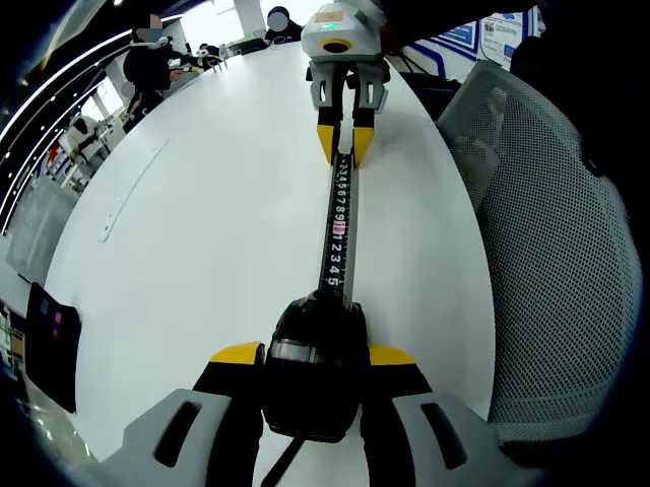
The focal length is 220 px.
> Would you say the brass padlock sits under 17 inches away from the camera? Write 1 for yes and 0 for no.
I can't tell, because I don't see any brass padlock.
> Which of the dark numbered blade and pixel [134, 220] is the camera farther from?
The more distant is pixel [134, 220].
